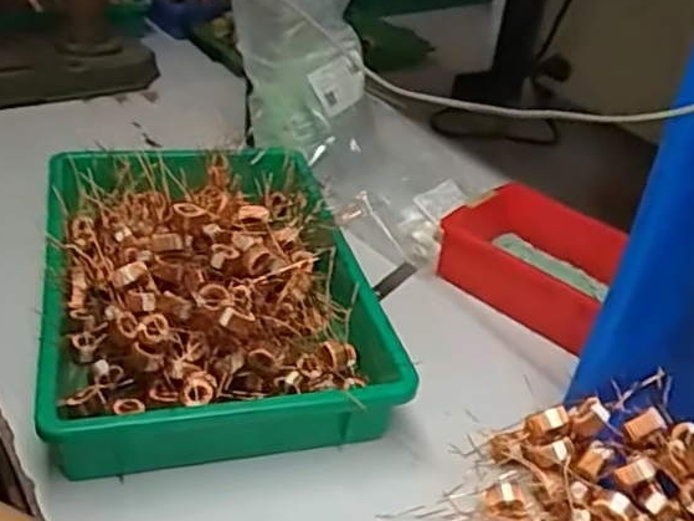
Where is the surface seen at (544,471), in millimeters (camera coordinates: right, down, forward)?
(131, 140, 496)

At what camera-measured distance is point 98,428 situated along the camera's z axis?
0.449 meters

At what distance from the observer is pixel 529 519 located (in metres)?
0.481

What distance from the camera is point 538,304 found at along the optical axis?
0.679 metres

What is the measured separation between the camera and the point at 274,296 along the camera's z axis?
0.563m

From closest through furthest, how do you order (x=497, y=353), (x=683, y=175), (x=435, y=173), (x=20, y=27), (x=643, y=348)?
(x=683, y=175), (x=643, y=348), (x=497, y=353), (x=435, y=173), (x=20, y=27)

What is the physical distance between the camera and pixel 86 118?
3.052ft

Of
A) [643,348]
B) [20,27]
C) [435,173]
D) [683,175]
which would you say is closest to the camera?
[683,175]

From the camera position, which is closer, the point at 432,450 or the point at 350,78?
the point at 432,450

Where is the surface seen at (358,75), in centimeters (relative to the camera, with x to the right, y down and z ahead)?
(1.2, -20.4, 82.7)

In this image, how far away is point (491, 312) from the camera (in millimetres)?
698

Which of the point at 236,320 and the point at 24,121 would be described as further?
the point at 24,121

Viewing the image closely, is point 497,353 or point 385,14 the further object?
point 385,14

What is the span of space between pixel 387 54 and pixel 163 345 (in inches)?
32.57

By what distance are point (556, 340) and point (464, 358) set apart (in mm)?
85

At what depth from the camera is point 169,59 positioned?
3.918ft

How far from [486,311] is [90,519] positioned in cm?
38.9

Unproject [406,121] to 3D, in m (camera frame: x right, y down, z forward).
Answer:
(0.074, -0.173, 0.935)

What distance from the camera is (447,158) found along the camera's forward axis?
0.991m

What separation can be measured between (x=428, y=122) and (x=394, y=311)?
0.376 metres

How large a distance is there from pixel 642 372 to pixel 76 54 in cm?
82.7

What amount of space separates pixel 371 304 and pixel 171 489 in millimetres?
202

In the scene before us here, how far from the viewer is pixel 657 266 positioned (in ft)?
1.600
